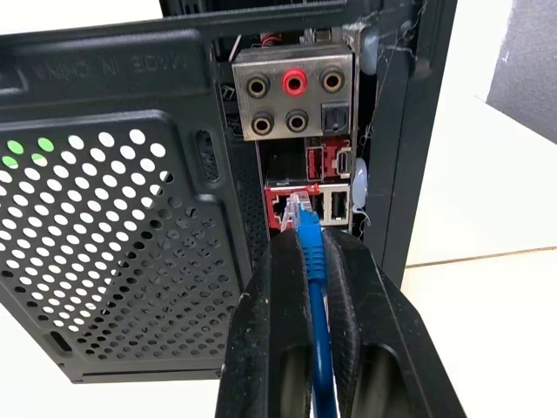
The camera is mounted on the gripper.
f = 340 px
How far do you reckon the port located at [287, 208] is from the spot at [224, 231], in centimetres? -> about 2.8 cm
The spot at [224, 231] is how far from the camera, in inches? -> about 5.5 in
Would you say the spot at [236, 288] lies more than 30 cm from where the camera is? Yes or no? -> no
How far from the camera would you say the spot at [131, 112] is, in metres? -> about 0.109 m
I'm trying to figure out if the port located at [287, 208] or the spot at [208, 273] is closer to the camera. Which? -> the port located at [287, 208]
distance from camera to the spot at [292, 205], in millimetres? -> about 126 mm
